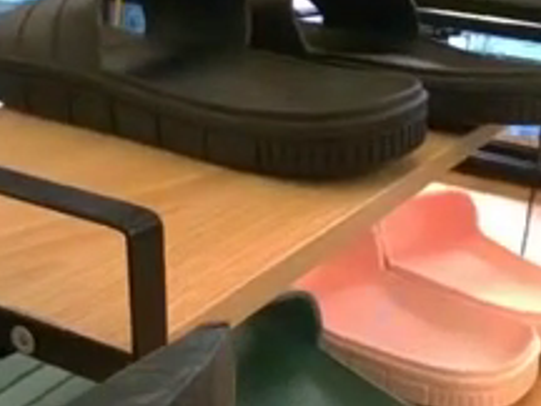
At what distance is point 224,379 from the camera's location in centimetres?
10.0

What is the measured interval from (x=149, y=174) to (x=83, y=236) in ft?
0.190

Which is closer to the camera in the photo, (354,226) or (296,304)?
(354,226)

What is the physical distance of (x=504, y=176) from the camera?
0.779 m

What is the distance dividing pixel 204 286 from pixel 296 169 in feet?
0.264

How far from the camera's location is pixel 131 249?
0.598 feet

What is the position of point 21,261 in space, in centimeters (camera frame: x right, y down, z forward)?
(-7.0, 1.7, 24.1)

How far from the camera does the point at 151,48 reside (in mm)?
394

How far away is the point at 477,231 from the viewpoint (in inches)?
22.02

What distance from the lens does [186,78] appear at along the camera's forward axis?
347 mm

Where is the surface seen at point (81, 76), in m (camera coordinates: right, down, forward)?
(-0.078, -0.053, 0.352)

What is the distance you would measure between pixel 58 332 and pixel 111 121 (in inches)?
6.35

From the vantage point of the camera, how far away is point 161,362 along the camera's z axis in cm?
9.3

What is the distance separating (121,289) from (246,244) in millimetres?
46

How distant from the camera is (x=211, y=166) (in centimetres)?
32.2

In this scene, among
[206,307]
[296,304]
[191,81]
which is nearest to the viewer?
[206,307]

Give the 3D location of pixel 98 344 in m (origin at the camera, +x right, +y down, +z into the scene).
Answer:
(-0.040, 0.033, 0.197)

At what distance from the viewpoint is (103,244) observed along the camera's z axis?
0.254 metres

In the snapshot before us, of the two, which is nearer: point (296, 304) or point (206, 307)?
point (206, 307)

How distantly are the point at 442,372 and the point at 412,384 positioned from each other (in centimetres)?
1.7

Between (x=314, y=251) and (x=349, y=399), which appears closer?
(x=314, y=251)

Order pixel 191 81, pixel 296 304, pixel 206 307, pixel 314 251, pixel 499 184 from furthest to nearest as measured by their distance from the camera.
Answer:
1. pixel 499 184
2. pixel 296 304
3. pixel 191 81
4. pixel 314 251
5. pixel 206 307

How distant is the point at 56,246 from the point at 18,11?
0.191 m
